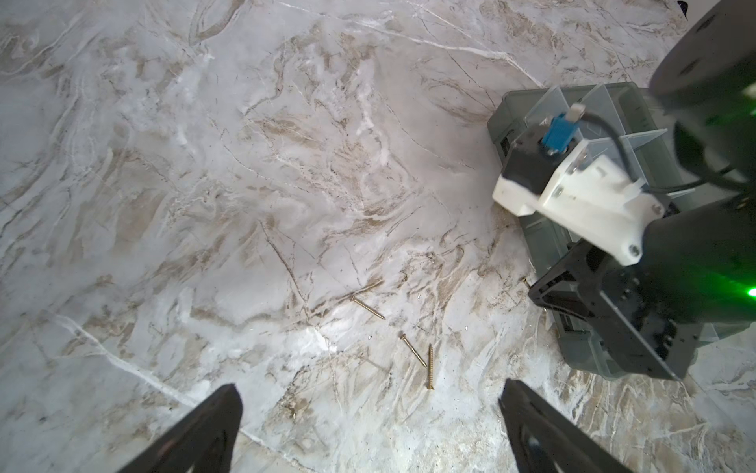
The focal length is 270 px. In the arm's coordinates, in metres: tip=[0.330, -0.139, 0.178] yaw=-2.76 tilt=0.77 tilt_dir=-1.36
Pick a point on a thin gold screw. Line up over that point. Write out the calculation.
Thin gold screw: at (403, 337)
Where the gripper would land: (342, 358)
Error right in the image ≈ 0.059 m
Error up in the image ≈ 0.017 m
Image right, in the arm's axes = (cos(yaw), sin(yaw)) = (cos(-2.76), sin(-2.76)) = (-0.928, -0.372)
Image up, in the arm's axes = (-sin(yaw), cos(yaw)) = (0.372, -0.928)
Move = error right × image right + error up × image up = 0.059 × (-0.928, -0.372) + 0.017 × (0.372, -0.928) = (-0.048, -0.038) m
New position = tip + move = (0.330, -0.139) + (-0.048, -0.038) = (0.282, -0.177) m
Distance to move = √((-0.048)² + (-0.038)²) = 0.061 m
Lined up before the move (within 0.02 m)? 0.061 ≥ 0.02, so no
